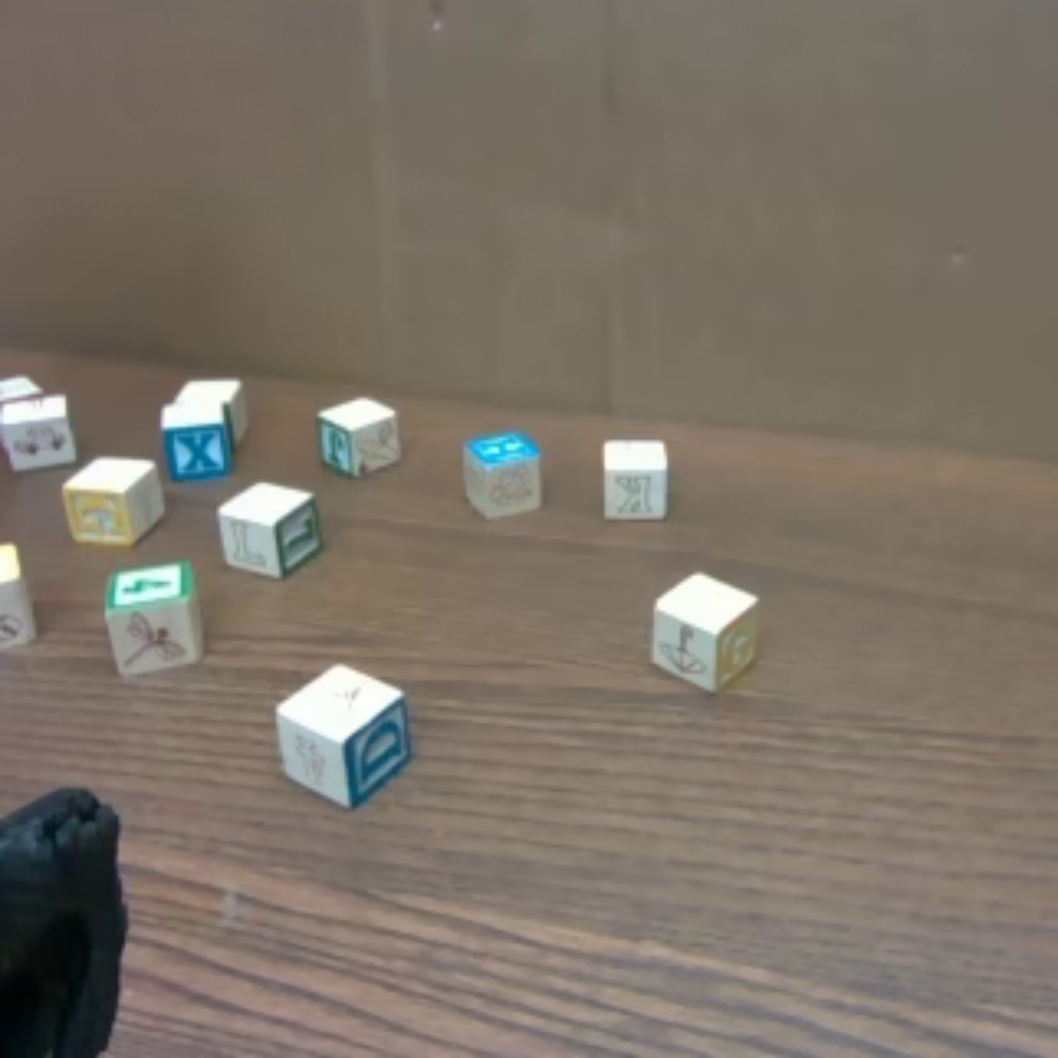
The true width of the white cube seen at (x=701, y=612) is 1.5 inches.
Measured across, the block seen at (x=343, y=727) comes to 1.8 inches.
